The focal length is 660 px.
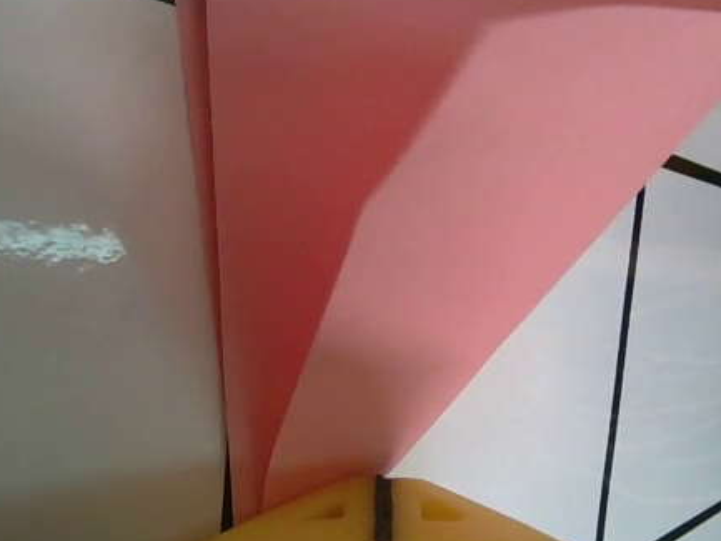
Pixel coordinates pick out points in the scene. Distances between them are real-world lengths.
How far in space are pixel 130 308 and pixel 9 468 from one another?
19 millimetres

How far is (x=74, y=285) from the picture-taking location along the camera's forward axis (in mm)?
65

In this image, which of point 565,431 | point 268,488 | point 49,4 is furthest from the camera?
point 565,431

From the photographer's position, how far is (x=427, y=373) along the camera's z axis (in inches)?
3.82

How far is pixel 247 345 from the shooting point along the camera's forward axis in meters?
0.078

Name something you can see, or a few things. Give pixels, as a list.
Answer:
- paper (478, 119)

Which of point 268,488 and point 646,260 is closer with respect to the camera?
point 268,488

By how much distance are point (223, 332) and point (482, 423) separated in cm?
5.6

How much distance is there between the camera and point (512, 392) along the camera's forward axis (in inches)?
4.70

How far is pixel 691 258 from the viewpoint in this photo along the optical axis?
17.0 cm

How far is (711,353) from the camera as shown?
188mm

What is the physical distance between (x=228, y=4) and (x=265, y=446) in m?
0.052

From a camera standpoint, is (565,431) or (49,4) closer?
(49,4)

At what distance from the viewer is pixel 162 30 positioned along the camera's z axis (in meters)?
0.069

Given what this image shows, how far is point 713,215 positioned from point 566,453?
0.086 meters

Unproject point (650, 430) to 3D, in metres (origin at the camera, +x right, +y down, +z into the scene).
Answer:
(0.073, 0.040, 0.164)

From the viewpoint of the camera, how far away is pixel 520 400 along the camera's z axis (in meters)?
0.122

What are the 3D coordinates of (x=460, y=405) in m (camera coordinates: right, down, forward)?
(0.017, 0.023, 0.110)
